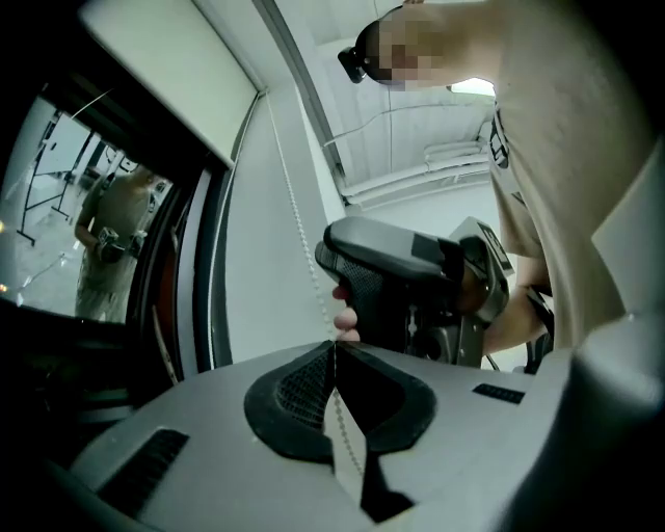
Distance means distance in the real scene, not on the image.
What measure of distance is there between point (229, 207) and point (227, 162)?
147 mm

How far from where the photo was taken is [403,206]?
1.865 metres

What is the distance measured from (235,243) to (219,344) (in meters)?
0.202

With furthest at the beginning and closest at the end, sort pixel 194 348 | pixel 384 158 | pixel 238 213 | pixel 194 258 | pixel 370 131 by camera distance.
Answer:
pixel 384 158 > pixel 370 131 > pixel 238 213 > pixel 194 258 > pixel 194 348

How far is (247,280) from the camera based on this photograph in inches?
10.55

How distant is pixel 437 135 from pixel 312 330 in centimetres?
233.7

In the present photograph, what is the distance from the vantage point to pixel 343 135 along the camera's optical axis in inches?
44.55

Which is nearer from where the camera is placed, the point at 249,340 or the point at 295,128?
the point at 249,340

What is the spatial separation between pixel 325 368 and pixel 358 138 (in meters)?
1.907

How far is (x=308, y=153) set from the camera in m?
0.305

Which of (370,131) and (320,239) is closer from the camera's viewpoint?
(320,239)

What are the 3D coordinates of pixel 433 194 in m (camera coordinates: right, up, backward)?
(1.350, 0.967, -1.793)

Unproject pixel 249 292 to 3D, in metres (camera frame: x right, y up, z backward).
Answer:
(-0.148, -0.046, -0.260)

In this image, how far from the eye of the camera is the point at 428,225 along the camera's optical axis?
172.4 centimetres

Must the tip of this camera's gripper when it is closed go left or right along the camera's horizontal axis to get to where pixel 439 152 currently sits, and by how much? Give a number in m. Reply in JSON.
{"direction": "right", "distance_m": 1.240}

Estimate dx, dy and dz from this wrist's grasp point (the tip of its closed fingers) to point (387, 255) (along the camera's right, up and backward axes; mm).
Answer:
(25, 61, 16)

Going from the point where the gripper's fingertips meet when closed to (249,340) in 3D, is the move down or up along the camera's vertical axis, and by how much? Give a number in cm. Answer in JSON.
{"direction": "down", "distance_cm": 7.3}

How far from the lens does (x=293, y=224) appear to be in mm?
265

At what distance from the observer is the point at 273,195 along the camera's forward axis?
0.988 feet

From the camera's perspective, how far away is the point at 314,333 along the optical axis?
21.0cm

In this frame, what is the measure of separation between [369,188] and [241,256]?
5.392ft

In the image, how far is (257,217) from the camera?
0.984 feet

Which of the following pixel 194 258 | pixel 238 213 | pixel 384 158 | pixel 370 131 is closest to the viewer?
pixel 194 258

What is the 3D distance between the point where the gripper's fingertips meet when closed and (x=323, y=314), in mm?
105

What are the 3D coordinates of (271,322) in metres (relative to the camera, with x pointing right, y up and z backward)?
(-0.097, -0.089, -0.234)

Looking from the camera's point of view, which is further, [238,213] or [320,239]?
[238,213]

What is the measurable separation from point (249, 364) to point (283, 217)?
257 millimetres
